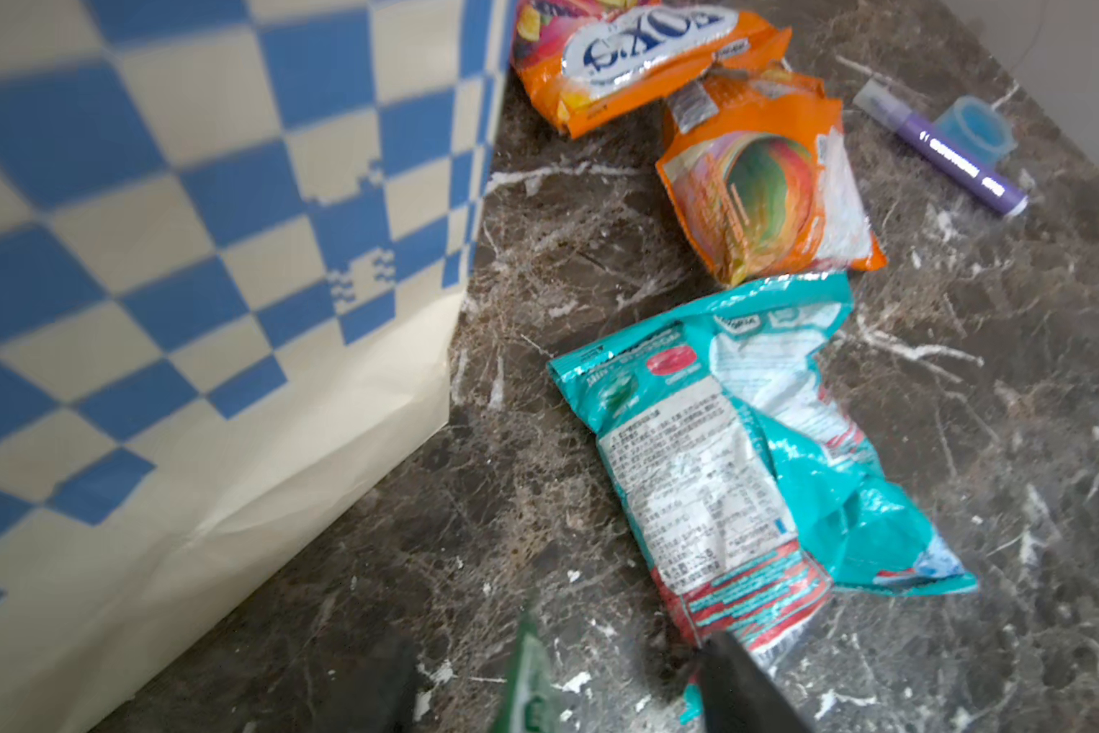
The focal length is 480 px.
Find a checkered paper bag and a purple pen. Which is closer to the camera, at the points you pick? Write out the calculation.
Checkered paper bag: pixel (180, 147), depth ≈ 4.7 cm
Purple pen: pixel (976, 177), depth ≈ 32.9 cm
Comparison: 4.7 < 32.9
Closer: checkered paper bag
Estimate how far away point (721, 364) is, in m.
0.195
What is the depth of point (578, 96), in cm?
21.3
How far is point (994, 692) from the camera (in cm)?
21.3
